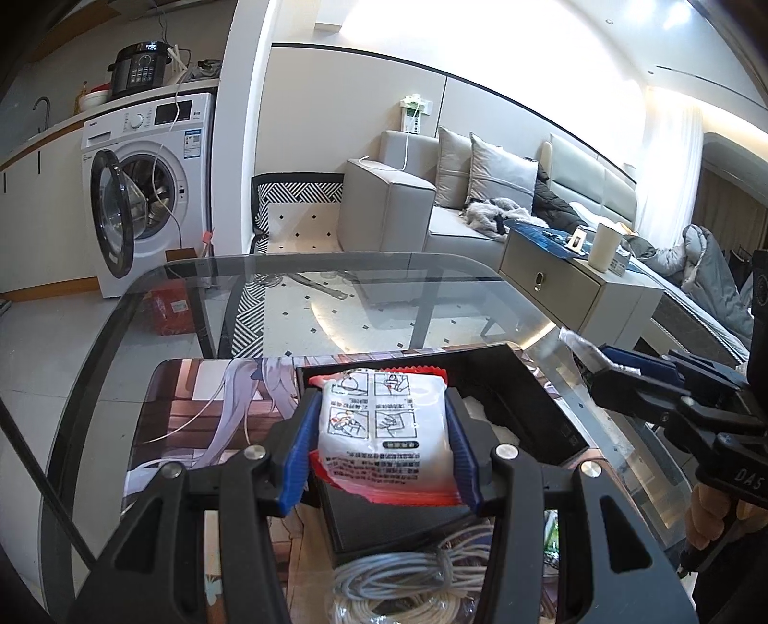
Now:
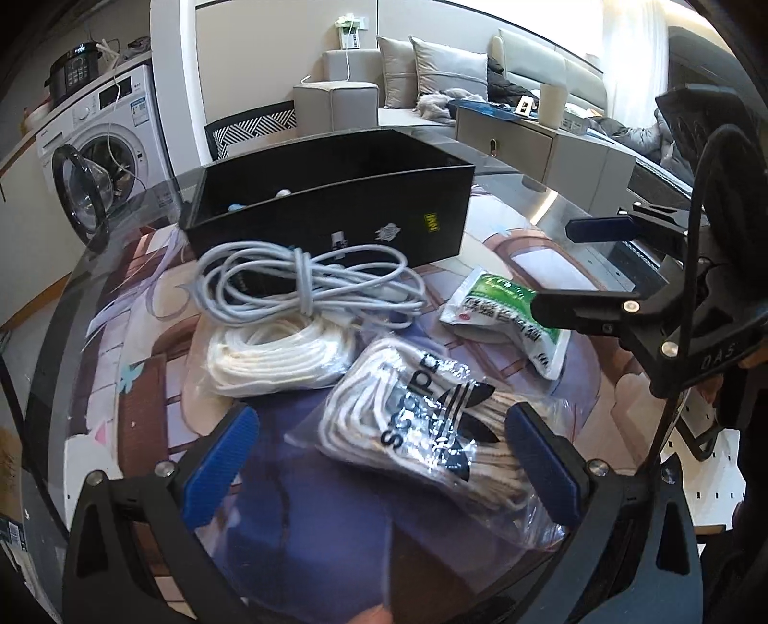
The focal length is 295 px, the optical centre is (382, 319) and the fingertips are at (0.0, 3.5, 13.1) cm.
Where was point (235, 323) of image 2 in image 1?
[365, 600]
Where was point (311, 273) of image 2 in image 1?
[453, 573]
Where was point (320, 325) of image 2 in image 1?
[441, 595]
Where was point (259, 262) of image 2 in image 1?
[406, 570]
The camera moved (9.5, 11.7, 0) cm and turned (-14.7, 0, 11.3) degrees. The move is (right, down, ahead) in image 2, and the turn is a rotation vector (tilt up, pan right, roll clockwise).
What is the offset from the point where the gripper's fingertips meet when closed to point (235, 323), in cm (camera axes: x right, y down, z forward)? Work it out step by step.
Same point in image 1: (365, 600)
Lens distortion: too large to triangulate
Depth by eye ≈ 13.9 cm
Right of the camera ≈ -7.5 cm
Down from the camera ≈ 0.2 cm
From the fingertips = (right, down, depth) - fingertips = (-7.5, 0.2, 13.9) - (0.0, 3.5, 13.1) = (-7.5, -3.3, 0.8) cm
Is that point where the fingertips would close? no
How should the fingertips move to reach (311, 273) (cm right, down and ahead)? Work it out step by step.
Same point in image 1: (453, 573)
Lens distortion: too large to triangulate
Depth by eye ≈ 13.8 cm
Right of the camera = (x - centre x) * depth / focal length = (311 - 382) * 13.8 / 295 = -3.3 cm
Down from the camera = (y - centre y) * depth / focal length = (273 - 319) * 13.8 / 295 = -2.2 cm
From the fingertips = (right, down, depth) - fingertips = (-3.3, -2.2, 13.8) - (0.0, 3.5, 13.1) = (-3.3, -5.7, 0.7) cm
Is that point where the fingertips would close? no
